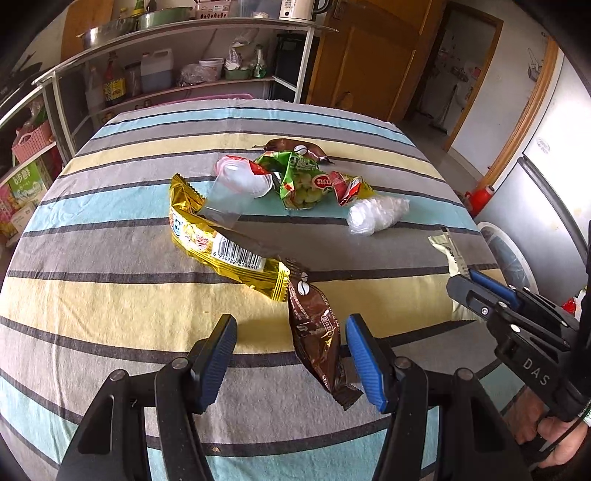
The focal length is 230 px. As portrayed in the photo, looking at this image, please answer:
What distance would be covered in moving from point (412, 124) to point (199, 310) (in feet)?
10.210

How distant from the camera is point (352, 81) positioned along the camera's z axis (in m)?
0.921

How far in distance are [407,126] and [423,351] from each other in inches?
109.69

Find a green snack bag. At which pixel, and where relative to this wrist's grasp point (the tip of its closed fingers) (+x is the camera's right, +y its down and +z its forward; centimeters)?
(299, 181), offset (0.6, -9.5, 4.0)

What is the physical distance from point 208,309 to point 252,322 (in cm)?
2.7

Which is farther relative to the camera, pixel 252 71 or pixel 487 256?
pixel 252 71

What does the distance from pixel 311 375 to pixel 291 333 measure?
28 mm

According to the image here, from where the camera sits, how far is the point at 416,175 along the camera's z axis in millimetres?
270

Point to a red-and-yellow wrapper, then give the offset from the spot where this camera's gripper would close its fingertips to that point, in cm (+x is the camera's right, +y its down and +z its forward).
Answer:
(347, 187), offset (4.4, -9.2, 4.1)

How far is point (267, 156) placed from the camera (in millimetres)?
158

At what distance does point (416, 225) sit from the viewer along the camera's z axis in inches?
8.06

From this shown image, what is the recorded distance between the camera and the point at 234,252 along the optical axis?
121 mm

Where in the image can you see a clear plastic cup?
[225, 200]

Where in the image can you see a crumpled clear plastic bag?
[377,215]

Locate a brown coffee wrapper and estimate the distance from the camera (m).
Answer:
[318, 333], 0.114 m

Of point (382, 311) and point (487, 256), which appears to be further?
point (487, 256)

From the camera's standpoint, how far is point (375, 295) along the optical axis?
0.152 meters

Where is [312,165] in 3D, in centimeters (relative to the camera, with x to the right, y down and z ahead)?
(1.5, -7.5, 17.0)

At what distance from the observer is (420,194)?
240 mm

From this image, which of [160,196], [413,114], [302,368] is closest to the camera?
[302,368]

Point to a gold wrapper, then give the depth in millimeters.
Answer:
(222,241), 119 millimeters

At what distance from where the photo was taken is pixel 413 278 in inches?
6.53

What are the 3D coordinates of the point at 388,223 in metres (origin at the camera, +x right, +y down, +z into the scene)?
(0.078, -0.029, 0.173)
